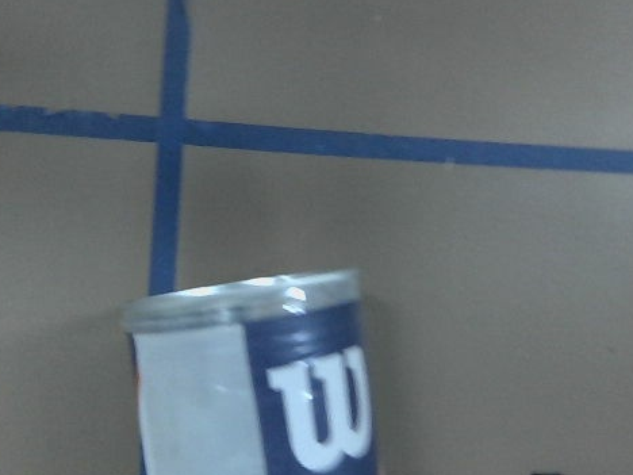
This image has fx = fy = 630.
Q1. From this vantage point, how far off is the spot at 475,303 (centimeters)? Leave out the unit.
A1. 25.5

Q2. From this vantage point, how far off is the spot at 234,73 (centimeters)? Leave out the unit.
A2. 24.3

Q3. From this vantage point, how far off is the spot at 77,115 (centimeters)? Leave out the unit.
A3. 23.1

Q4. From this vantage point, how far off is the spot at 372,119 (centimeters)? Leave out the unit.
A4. 25.1

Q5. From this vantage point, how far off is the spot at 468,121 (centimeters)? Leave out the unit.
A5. 25.9

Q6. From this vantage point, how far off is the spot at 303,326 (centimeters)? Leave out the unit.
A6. 17.9

